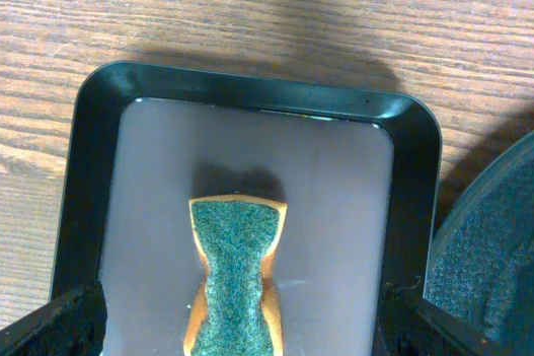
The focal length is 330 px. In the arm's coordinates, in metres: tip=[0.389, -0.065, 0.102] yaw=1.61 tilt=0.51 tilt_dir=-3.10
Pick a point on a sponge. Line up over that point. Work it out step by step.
Sponge: at (234, 334)
Going straight down, the gripper lands at: (241, 256)
Error right in the image ≈ -0.003 m
Error up in the image ≈ -0.041 m
Image right, in the arm's axes = (cos(yaw), sin(yaw)) = (cos(1.61), sin(1.61)) = (-0.039, 0.999)
Image up, in the arm's axes = (-sin(yaw), cos(yaw)) = (-0.999, -0.039)
Move = error right × image right + error up × image up = -0.003 × (-0.039, 0.999) + (-0.041) × (-0.999, -0.039) = (0.041, -0.001) m
Goal = tip + move = (0.389, -0.065) + (0.041, -0.001) = (0.430, -0.066) m
Length of the move = √(0.041² + (-0.001)²) = 0.041 m
Lined up before the move (within 0.02 m)? 0.041 ≥ 0.02, so no
